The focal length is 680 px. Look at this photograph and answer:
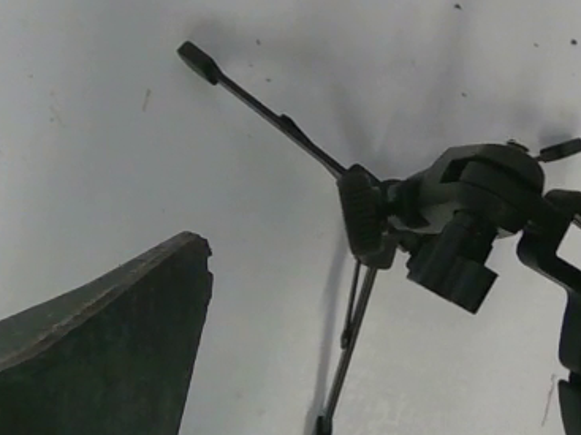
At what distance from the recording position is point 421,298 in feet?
1.07

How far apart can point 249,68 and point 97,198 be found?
0.296 feet

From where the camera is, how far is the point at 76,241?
1.055 feet

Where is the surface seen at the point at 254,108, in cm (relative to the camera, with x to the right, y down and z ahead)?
(-1.5, -4.8, 30.5)

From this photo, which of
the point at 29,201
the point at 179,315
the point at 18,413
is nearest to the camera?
the point at 18,413

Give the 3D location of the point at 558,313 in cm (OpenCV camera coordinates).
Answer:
(13.5, 4.9, 33.0)

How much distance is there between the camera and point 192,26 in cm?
32.6

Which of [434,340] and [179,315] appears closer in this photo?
[179,315]

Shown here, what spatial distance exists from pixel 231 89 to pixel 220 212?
5.7 cm

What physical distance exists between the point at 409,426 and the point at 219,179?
14.6 centimetres

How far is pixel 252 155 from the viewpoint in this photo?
1.069 feet

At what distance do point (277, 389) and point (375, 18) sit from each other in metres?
0.18

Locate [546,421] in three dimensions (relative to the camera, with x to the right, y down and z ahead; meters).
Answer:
(0.127, 0.101, 0.328)

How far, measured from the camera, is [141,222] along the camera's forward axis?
0.32 metres

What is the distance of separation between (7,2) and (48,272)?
0.12 m

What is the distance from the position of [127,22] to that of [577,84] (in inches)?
8.85

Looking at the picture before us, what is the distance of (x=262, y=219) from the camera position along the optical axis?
1.066 ft

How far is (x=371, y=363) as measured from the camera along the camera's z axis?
1.067ft

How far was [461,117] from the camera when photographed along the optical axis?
0.33 metres

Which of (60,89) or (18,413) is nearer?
(18,413)

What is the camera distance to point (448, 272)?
143 mm

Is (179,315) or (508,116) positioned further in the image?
(508,116)

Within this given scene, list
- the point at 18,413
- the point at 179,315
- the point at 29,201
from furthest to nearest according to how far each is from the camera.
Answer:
the point at 29,201 → the point at 179,315 → the point at 18,413
